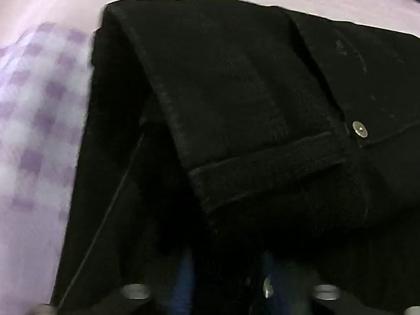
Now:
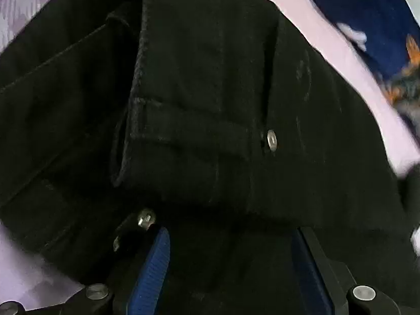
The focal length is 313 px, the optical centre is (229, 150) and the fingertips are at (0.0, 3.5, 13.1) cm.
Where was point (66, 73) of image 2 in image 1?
[134, 206]
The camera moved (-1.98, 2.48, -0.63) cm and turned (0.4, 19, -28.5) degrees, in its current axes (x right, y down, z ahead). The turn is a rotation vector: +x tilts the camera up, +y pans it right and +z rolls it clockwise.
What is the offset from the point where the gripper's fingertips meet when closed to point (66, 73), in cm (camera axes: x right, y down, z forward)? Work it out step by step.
Same point in image 1: (134, 206)
Lens distortion: too large to triangulate
Depth by eye ≈ 11.8 cm
Right of the camera ≈ -7.0 cm
Down from the camera ≈ -3.3 cm
From the fingertips = (right, down, depth) - fingertips = (-7.0, -3.3, 11.8) - (0.0, 3.5, 13.1) = (-7.0, -6.8, -1.3) cm
If I closed now, would that point be between the fingertips? no
